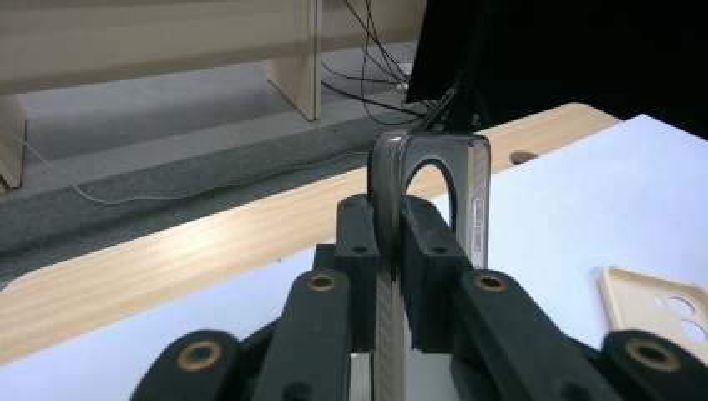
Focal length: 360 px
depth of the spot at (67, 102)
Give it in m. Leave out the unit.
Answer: 1.738
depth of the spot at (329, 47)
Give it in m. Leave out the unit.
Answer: 1.571
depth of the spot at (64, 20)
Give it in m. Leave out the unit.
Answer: 1.097
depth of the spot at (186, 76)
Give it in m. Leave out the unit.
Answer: 2.036
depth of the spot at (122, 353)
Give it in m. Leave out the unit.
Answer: 0.231
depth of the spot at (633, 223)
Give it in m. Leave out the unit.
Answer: 0.362
